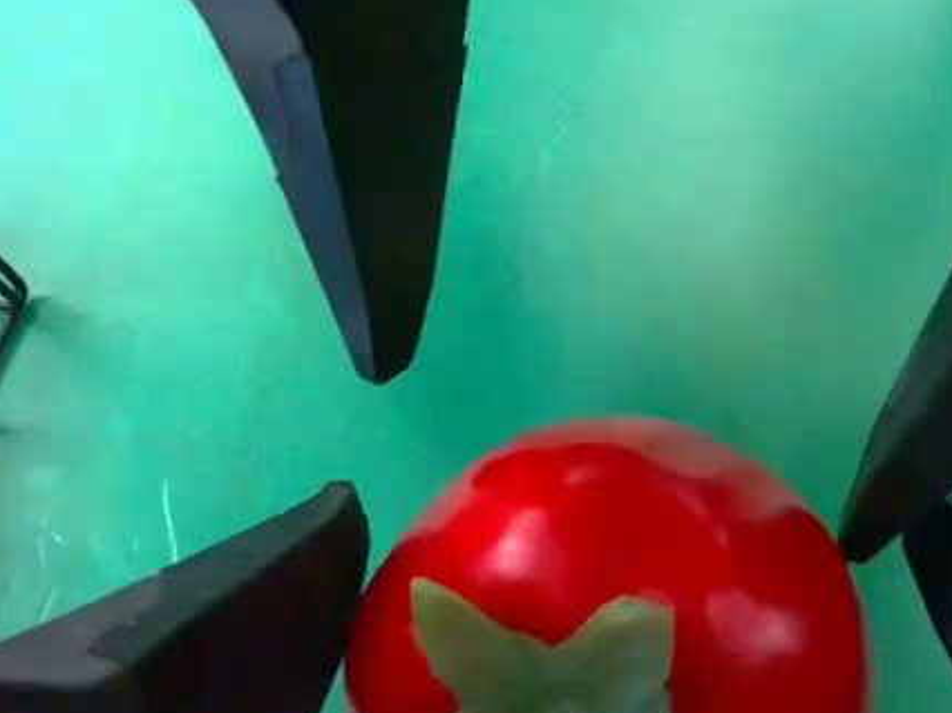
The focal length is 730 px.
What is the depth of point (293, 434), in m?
0.154
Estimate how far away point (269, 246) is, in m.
0.176
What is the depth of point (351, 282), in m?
0.105
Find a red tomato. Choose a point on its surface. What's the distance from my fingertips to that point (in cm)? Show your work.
Where the fingertips would meet: pixel (643, 513), depth: about 11.0 cm
Red tomato: pixel (617, 510), depth: about 8.1 cm
Forward = object depth - fingertip depth = 8.1 - 11.0 = -2.9 cm
Right of the fingertips: about -0.5 cm
Down from the fingertips: about -0.5 cm
Distance = sqrt(forward^2 + right^2 + down^2) = sqrt((-2.9)^2 + (-0.5)^2 + (-0.5)^2) = 3.0 cm
